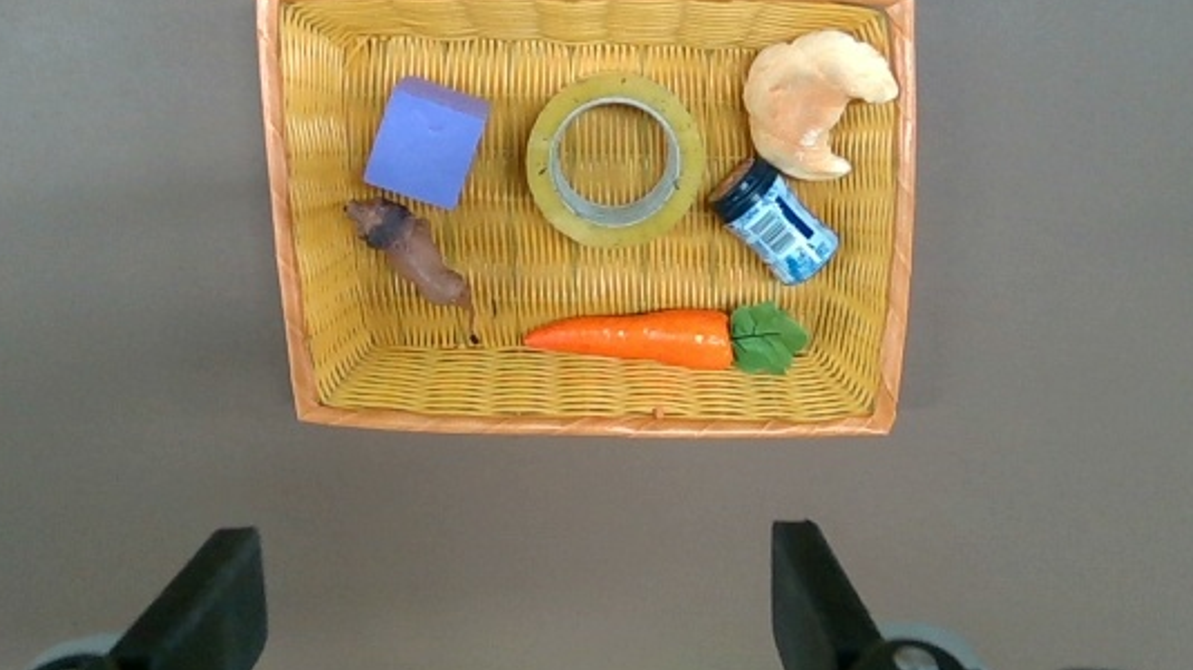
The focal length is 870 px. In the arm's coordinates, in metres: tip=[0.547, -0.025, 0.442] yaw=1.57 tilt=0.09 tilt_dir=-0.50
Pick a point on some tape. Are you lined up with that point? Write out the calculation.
Tape: at (595, 224)
Going straight down, the gripper lands at: (581, 187)
Error right in the image ≈ 0.010 m
Error up in the image ≈ -0.020 m
Image right, in the arm's axes = (cos(yaw), sin(yaw)) = (cos(1.57), sin(1.57)) = (0.001, 1.000)
Image up, in the arm's axes = (-sin(yaw), cos(yaw)) = (-1.000, 0.001)
Move = error right × image right + error up × image up = 0.010 × (0.001, 1.000) + (-0.020) × (-1.000, 0.001) = (0.020, 0.010) m
Goal = tip + move = (0.547, -0.025) + (0.020, 0.010) = (0.567, -0.015) m
Distance to move = √(0.020² + 0.010²) = 0.022 m
Lined up (within 0.02 m)? 0.022 ≥ 0.02, so no
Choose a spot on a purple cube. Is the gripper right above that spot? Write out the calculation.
Purple cube: at (425, 146)
Going straight down, the gripper lands at: (581, 187)
Error right in the image ≈ -0.093 m
Error up in the image ≈ 0.036 m
Image right, in the arm's axes = (cos(yaw), sin(yaw)) = (cos(1.57), sin(1.57)) = (0.001, 1.000)
Image up, in the arm's axes = (-sin(yaw), cos(yaw)) = (-1.000, 0.001)
Move = error right × image right + error up × image up = -0.093 × (0.001, 1.000) + 0.036 × (-1.000, 0.001) = (-0.036, -0.093) m
Goal = tip + move = (0.547, -0.025) + (-0.036, -0.093) = (0.511, -0.118) m
Distance to move = √((-0.036)² + (-0.093)²) = 0.100 m
Lined up (within 0.02 m)? 0.100 ≥ 0.02, so no
